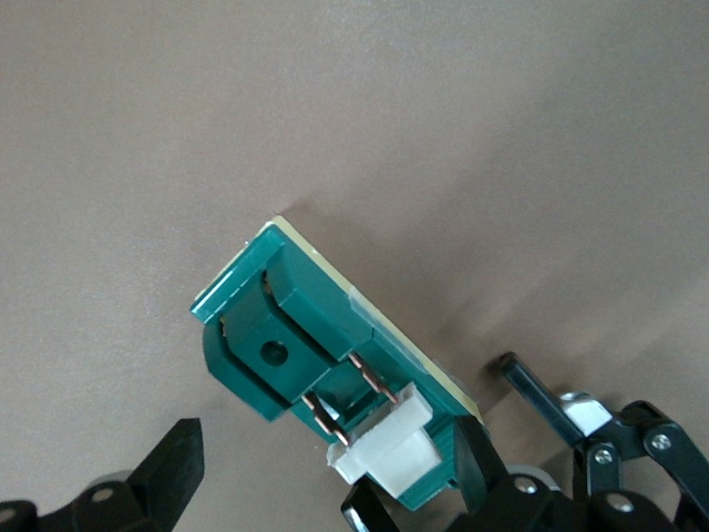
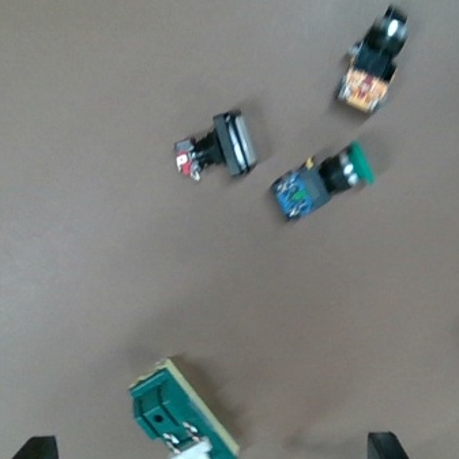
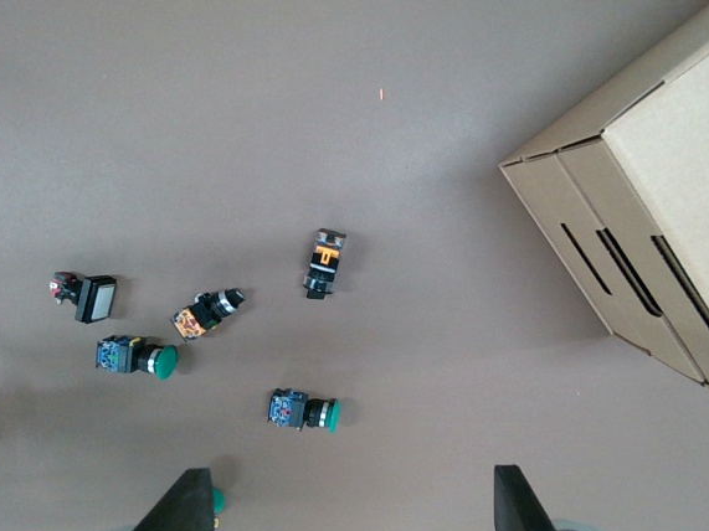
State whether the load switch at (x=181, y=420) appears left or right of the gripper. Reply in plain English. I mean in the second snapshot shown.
Relative to my fingers, the load switch at (x=181, y=420) is on my left.
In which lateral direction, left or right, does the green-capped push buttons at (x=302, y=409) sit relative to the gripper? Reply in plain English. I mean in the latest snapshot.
To grasp the green-capped push buttons at (x=302, y=409), the jaws have to slide left.
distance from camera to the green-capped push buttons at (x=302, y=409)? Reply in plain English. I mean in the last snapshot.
Along the camera's viewing axis, the green-capped push buttons at (x=302, y=409) is 21.5 inches out.
